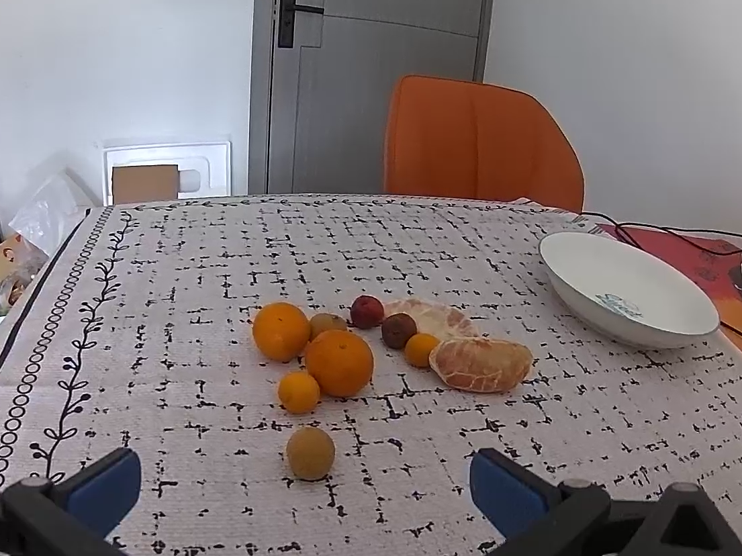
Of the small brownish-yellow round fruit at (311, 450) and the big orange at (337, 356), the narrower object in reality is the small brownish-yellow round fruit.
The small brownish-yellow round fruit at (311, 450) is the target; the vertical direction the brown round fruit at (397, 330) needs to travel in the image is down.
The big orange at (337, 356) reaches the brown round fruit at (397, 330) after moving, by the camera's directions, 46 mm to the right, 17 mm up and 54 mm forward.
